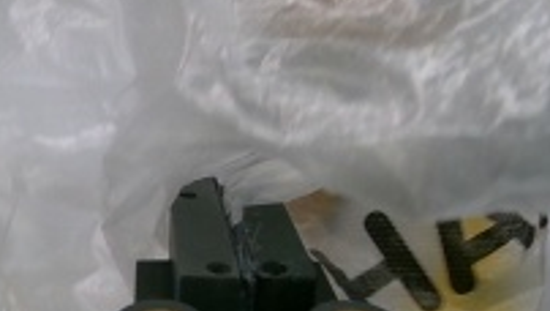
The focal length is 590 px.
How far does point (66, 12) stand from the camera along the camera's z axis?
12.4cm

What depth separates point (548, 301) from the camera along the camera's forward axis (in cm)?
28.9

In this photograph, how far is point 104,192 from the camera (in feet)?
0.357

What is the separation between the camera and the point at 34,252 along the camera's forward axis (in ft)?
0.350

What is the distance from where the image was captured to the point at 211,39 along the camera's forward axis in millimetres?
112

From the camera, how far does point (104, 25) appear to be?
12.2cm

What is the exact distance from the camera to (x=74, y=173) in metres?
0.118

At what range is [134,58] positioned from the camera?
0.122m

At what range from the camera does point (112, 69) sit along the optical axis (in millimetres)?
124
